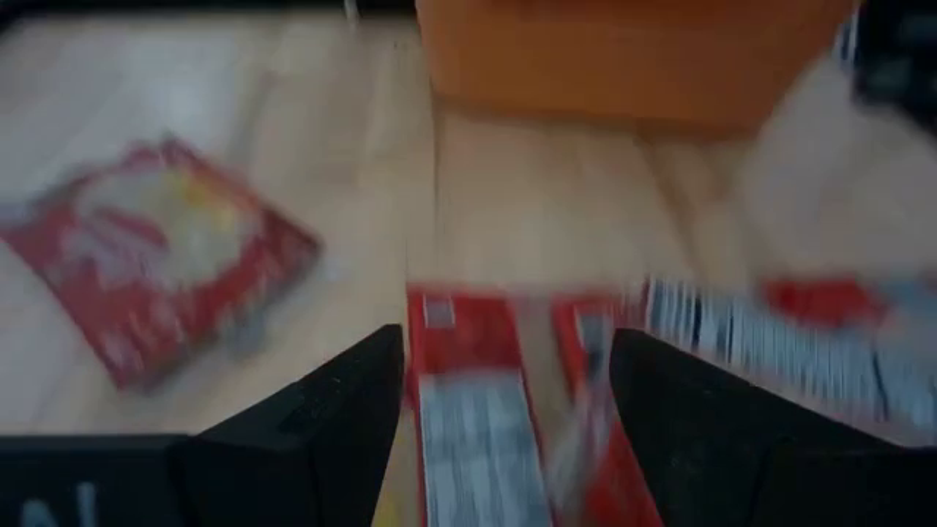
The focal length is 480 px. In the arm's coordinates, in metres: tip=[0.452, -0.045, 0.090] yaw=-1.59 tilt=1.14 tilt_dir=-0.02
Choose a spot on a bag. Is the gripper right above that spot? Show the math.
Bag: at (469, 425)
Spot straight below the gripper: (504, 456)
Offset right in the picture: about -0.011 m
Offset up in the picture: about 0.010 m
Picture right, in the arm's axes = (cos(yaw), sin(yaw)) = (cos(-1.59), sin(-1.59)) = (-0.019, -1.000)
Picture up, in the arm's axes = (-sin(yaw), cos(yaw)) = (1.000, -0.019)
Move = offset right * picture right + offset up * picture up = -0.011 * (-0.019, -1.000) + 0.010 * (1.000, -0.019) = (0.010, 0.011) m
Goal = tip + move = (0.452, -0.045) + (0.010, 0.011) = (0.462, -0.034) m
Distance to move = sqrt(0.010^2 + 0.011^2) = 0.015 m
Lined up (within 0.02 m)? 0.015 < 0.02, so yes
